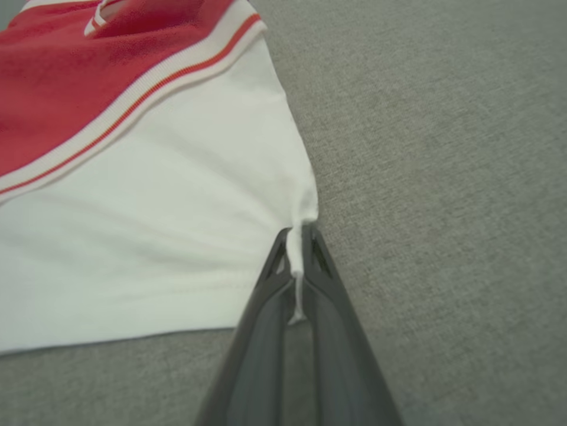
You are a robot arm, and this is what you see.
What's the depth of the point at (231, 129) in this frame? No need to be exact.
approx. 5 inches
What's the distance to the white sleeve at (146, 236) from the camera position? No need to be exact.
approx. 4 inches
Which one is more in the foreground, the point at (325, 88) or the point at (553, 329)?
the point at (553, 329)
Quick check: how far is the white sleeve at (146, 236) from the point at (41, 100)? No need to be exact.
approx. 4 inches
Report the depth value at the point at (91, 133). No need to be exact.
approx. 5 inches
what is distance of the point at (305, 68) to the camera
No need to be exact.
approx. 6 inches
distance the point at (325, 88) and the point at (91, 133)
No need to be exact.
approx. 4 inches
